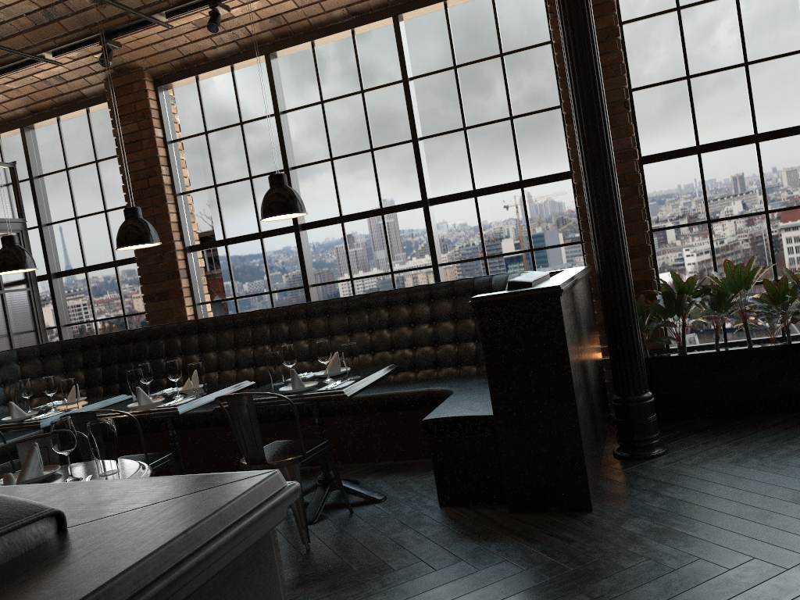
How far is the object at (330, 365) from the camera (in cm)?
447.7
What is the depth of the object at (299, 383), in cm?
406.2
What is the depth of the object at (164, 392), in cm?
493.6
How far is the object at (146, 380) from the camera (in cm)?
471.0
